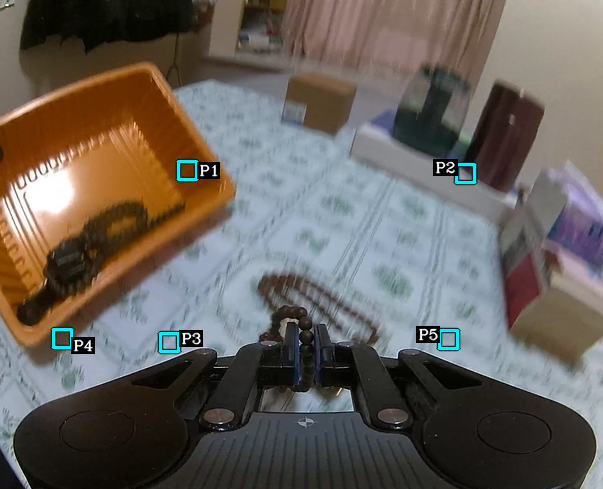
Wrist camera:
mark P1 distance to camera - 318 millimeters
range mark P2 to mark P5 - 351 millimeters
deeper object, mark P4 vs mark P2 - mark P2
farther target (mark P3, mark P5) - mark P5
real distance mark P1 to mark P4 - 225 millimeters
